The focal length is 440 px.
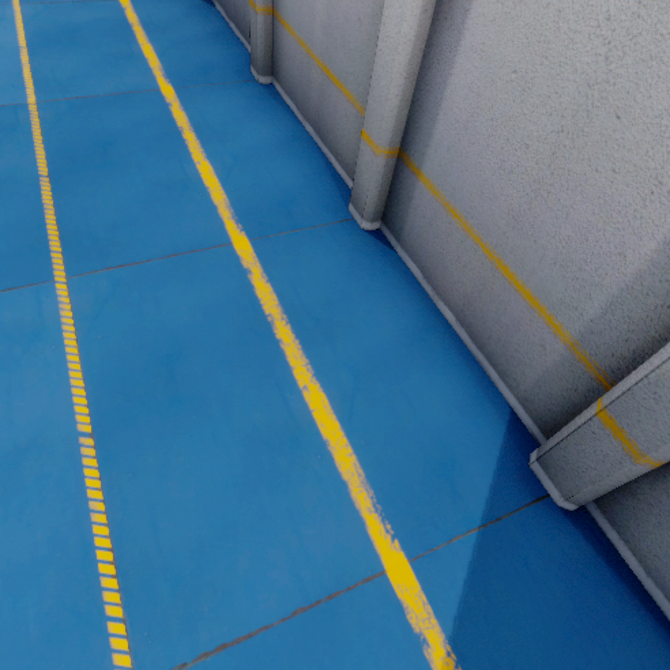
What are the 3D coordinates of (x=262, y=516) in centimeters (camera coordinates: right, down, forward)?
(-60, 149, 341)

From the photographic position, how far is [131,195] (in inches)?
226

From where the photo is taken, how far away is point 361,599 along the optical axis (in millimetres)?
3127

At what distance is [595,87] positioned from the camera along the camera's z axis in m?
3.02

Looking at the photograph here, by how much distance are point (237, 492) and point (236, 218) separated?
11.8 feet

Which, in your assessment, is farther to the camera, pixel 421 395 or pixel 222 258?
pixel 222 258

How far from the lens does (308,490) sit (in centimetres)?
360

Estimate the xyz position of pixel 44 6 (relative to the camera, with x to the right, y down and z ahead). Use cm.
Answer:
(-584, -653, 907)

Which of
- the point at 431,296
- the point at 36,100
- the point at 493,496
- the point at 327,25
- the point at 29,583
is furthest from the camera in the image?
the point at 36,100

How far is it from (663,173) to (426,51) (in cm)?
255

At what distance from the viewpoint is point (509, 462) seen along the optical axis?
13.2 feet

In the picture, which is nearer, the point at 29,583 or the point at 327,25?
the point at 29,583

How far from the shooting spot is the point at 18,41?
26.3 feet

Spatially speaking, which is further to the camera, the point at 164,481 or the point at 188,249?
the point at 188,249

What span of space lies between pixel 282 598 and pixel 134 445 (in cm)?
179

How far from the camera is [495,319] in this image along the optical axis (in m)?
4.33

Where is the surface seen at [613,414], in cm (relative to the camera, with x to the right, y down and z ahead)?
(195, 57, 312)

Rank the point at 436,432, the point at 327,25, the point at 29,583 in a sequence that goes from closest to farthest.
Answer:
the point at 29,583, the point at 436,432, the point at 327,25

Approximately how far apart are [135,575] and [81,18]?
413 inches

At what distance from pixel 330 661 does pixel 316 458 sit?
1.51 m

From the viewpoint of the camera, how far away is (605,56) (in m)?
2.93

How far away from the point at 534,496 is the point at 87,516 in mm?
3766

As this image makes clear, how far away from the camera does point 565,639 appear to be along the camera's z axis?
3148mm
